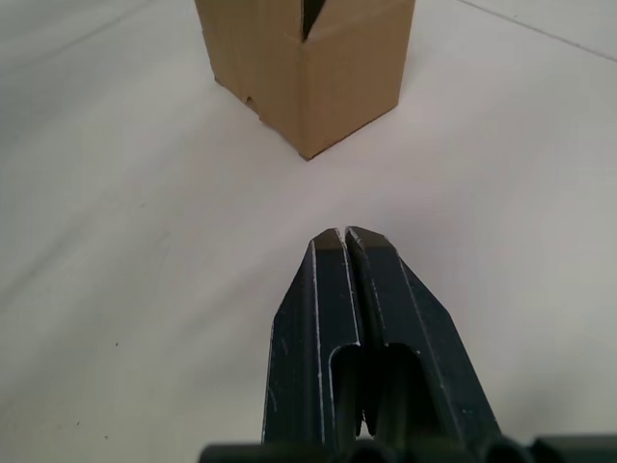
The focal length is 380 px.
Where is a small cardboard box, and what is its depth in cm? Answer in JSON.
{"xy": [315, 67], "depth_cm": 15.7}
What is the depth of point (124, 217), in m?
0.182
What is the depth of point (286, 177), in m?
0.189
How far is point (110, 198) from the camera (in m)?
0.189
